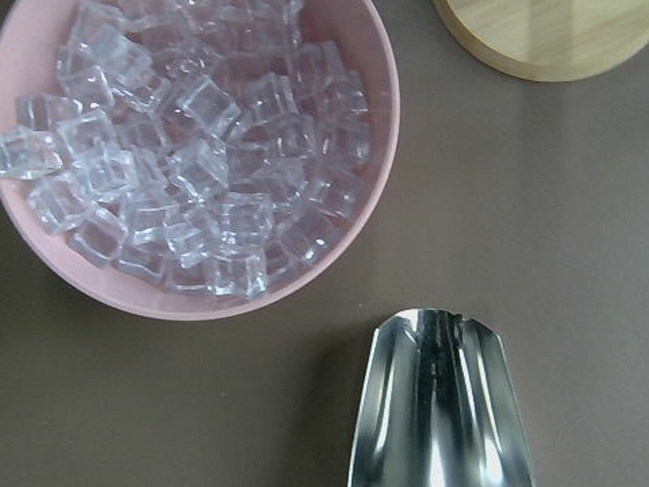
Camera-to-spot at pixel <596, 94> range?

38.0 cm.

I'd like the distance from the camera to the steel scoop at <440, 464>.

35.1 cm.

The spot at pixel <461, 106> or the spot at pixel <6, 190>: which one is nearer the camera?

The spot at pixel <6, 190>.

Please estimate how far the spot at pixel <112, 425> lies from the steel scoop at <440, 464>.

19.8 cm.

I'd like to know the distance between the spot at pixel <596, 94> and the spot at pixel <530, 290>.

12.6 cm.

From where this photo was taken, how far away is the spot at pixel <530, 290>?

37.4 cm.

